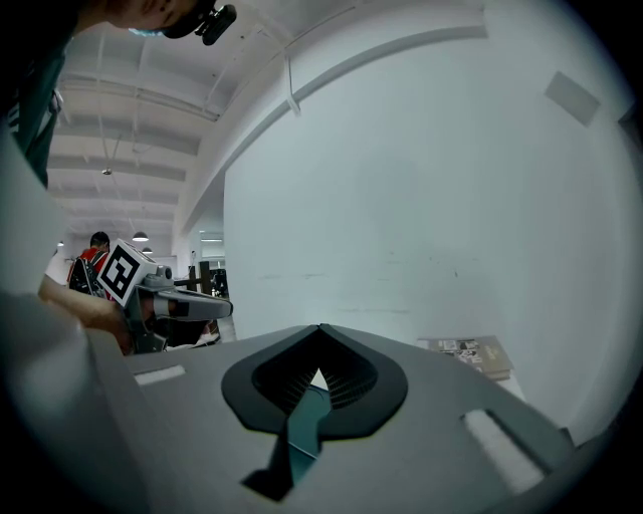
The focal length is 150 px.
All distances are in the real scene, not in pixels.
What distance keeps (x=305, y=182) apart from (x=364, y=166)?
0.944 feet

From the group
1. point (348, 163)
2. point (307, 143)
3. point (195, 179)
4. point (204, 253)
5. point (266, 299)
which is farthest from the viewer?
point (204, 253)

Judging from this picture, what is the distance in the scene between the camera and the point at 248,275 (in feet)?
3.215

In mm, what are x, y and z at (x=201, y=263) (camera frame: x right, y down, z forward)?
(-1725, 169, 1832)

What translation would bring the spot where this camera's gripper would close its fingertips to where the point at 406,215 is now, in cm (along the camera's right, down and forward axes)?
(28.4, -17.4, 35.4)

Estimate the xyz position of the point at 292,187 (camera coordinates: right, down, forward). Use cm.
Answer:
(-15.2, -33.1, 73.8)

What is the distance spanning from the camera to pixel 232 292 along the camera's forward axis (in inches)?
45.18

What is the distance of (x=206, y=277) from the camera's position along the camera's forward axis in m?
1.850

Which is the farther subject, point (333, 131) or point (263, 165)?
point (263, 165)

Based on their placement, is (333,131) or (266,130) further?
(266,130)

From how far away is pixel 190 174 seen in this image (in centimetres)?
239.5

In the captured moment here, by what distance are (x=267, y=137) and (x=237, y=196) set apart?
0.504 m

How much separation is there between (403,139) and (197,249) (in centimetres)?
483.7

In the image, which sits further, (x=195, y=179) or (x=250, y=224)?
(x=195, y=179)

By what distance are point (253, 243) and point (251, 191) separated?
369mm

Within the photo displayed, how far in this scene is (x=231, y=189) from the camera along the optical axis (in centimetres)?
115.4

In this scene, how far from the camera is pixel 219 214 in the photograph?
2.876m

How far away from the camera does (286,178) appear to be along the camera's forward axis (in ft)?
2.506

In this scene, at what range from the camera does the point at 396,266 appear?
48.3 cm

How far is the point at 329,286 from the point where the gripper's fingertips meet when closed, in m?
0.531

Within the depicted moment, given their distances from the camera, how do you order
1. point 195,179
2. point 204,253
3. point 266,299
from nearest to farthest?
1. point 266,299
2. point 195,179
3. point 204,253

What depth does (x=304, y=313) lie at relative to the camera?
705mm

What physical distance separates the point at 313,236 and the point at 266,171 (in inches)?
22.74

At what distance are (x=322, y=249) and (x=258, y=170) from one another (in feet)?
2.461

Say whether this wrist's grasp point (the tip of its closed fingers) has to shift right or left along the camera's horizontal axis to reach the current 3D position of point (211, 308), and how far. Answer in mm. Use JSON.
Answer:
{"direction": "left", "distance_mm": 143}

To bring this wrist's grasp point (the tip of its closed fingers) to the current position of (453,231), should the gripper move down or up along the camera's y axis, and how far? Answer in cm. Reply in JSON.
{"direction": "up", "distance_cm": 11.5}

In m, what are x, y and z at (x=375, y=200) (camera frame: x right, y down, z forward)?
(0.189, -0.185, 0.516)
